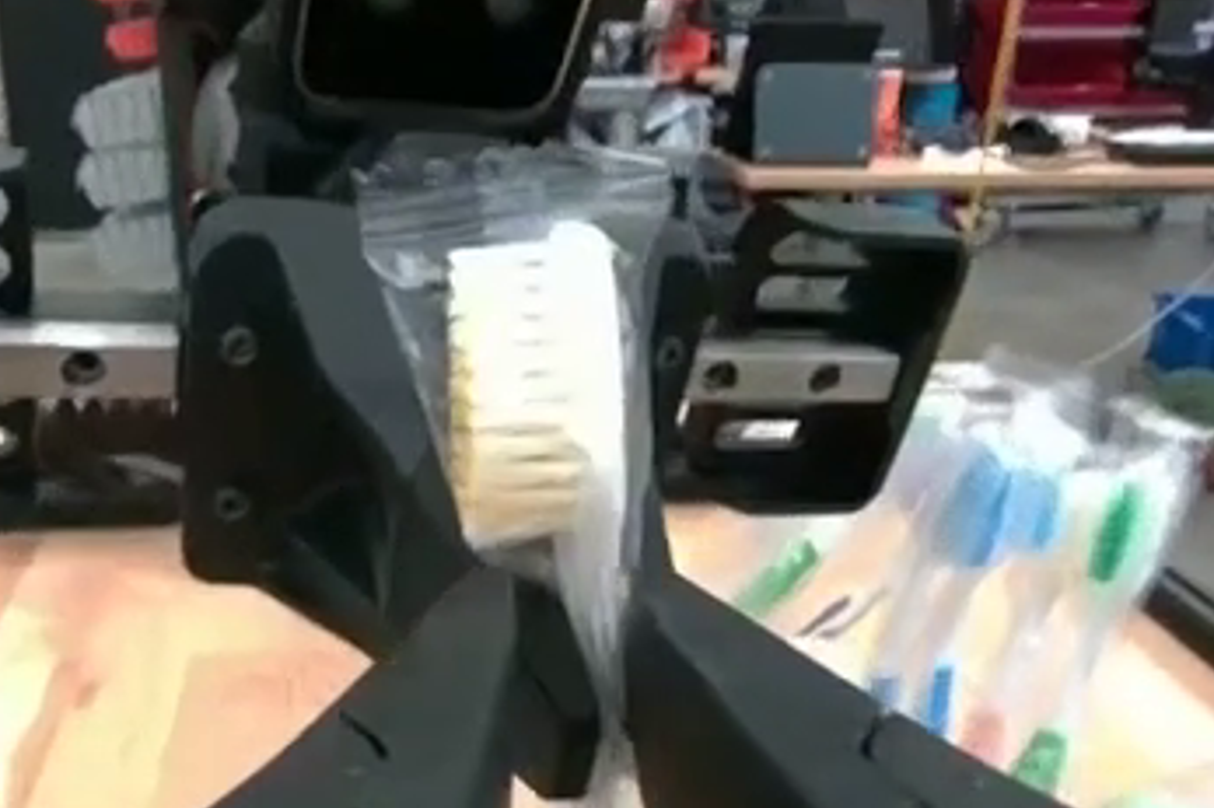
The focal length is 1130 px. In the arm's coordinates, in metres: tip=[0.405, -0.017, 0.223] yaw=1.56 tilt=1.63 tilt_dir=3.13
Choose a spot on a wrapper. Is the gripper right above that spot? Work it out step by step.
Wrapper: at (600, 624)
Going straight down, the gripper lands at: (565, 626)
Error right in the picture ≈ 0.003 m
Error up in the picture ≈ -0.001 m
Picture right, in the arm's axes = (cos(yaw), sin(yaw)) = (cos(1.56), sin(1.56)) = (0.011, 1.000)
Picture up, in the arm's axes = (-sin(yaw), cos(yaw)) = (-1.000, 0.011)
Move = error right × picture right + error up × picture up = 0.003 × (0.011, 1.000) + (-0.001) × (-1.000, 0.011) = (0.001, 0.003) m
Target = tip + move = (0.405, -0.017) + (0.001, 0.003) = (0.406, -0.014) m
Distance to move = √(0.001² + 0.003²) = 0.003 m
Lined up (within 0.02 m)? 0.003 < 0.02, so yes
